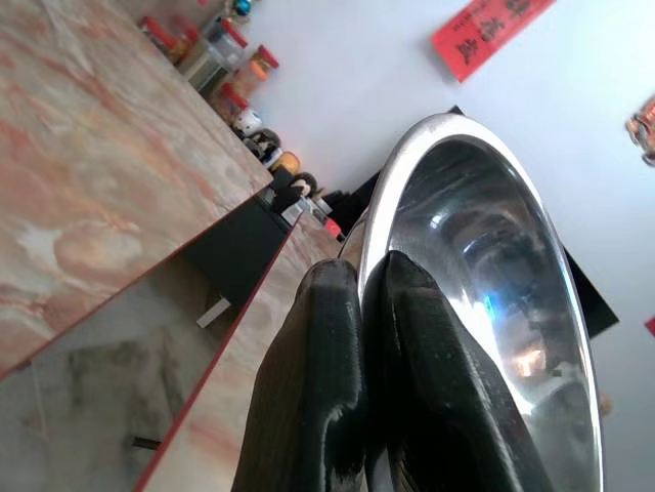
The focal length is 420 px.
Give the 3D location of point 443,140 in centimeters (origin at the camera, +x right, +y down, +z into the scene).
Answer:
(3.5, -3.4, 13.2)

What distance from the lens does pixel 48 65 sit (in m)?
0.488

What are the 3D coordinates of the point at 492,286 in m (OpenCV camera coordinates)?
(0.078, 0.018, 0.202)

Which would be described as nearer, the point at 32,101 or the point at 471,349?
the point at 471,349

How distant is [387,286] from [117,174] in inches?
17.51

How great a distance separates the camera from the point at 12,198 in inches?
12.15

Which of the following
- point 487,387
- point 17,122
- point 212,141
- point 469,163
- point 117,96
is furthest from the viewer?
point 212,141

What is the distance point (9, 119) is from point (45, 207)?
0.347 ft

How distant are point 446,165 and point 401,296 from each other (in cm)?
9.3

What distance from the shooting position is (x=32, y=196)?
325 millimetres

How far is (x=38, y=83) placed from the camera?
44.1cm

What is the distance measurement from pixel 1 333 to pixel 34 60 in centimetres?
37.9

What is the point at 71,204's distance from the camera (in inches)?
14.01

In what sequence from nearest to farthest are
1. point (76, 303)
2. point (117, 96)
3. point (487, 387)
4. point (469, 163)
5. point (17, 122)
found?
point (487, 387)
point (469, 163)
point (76, 303)
point (17, 122)
point (117, 96)

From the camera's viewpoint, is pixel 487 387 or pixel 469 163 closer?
pixel 487 387

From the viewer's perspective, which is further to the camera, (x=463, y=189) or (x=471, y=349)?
(x=463, y=189)

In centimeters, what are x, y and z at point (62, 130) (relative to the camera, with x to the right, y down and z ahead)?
(-27.2, -12.0, 41.9)

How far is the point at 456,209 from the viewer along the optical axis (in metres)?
0.180

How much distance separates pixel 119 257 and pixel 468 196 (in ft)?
1.001

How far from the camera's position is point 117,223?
0.390 metres

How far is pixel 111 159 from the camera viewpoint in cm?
45.8

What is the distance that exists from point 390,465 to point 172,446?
261 millimetres

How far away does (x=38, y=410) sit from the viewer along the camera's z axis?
891 mm
